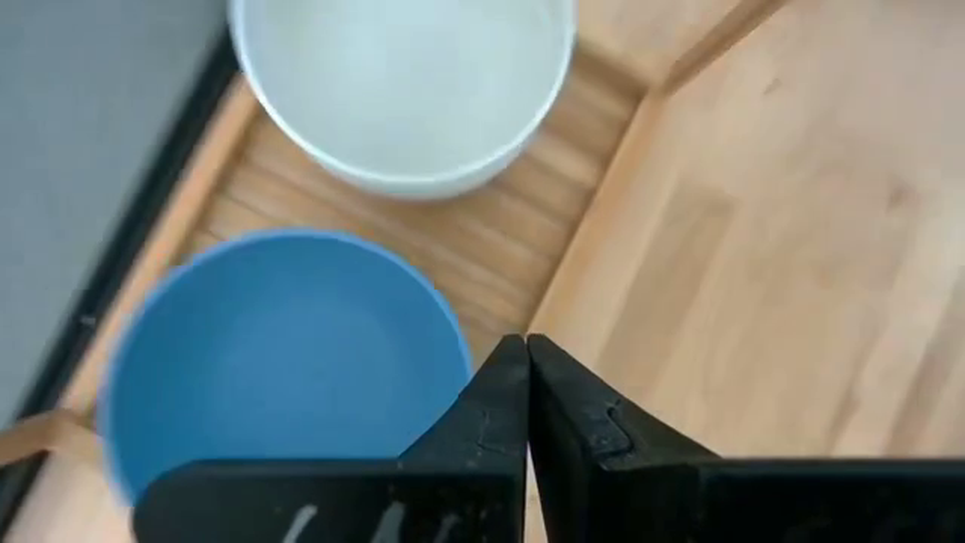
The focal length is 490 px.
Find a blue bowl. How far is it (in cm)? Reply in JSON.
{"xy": [293, 353], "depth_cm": 23.0}
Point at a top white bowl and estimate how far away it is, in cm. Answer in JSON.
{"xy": [407, 85], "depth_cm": 26.0}
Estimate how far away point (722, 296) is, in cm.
35.5
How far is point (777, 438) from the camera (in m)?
0.359
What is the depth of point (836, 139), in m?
0.364
